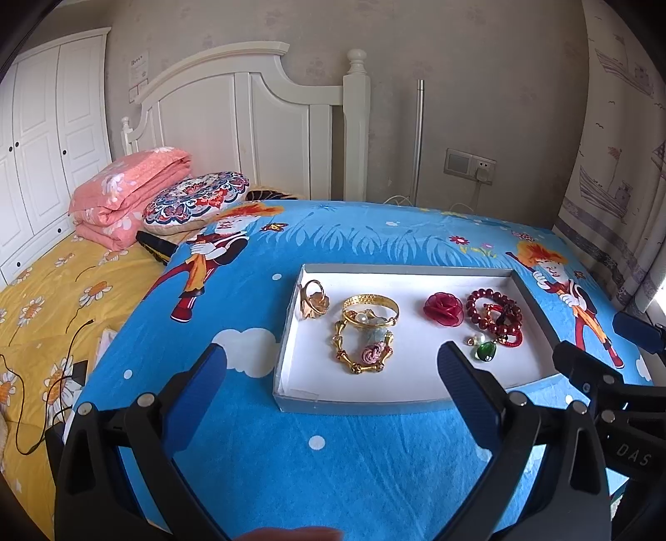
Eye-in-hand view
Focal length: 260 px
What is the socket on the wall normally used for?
Supplying electrical power
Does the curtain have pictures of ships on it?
Yes, it does
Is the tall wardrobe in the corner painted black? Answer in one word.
No
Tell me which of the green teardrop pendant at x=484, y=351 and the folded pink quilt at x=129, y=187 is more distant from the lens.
folded pink quilt
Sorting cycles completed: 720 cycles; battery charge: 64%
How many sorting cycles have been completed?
720 cycles
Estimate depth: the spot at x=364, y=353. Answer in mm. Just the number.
222
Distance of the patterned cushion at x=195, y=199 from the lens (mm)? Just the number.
633
